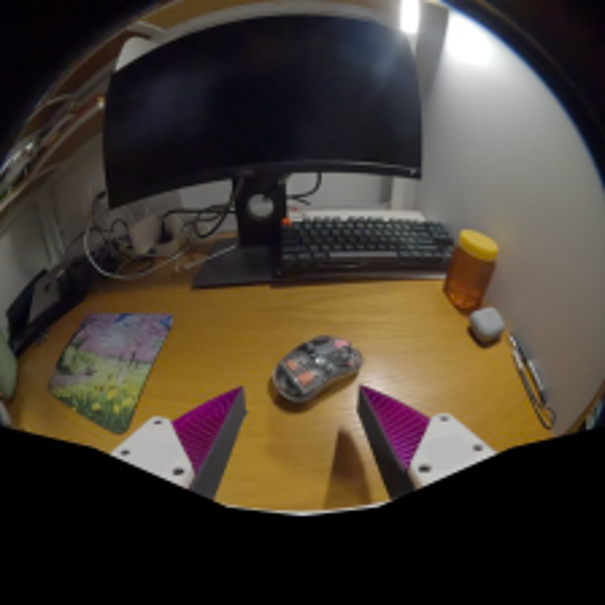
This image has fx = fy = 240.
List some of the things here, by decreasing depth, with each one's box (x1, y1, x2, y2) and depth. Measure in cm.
- black keyboard: [278, 216, 454, 281]; 38.4 cm
- orange bottle: [443, 230, 500, 311]; 28.0 cm
- transparent computer mouse: [273, 335, 362, 402]; 23.0 cm

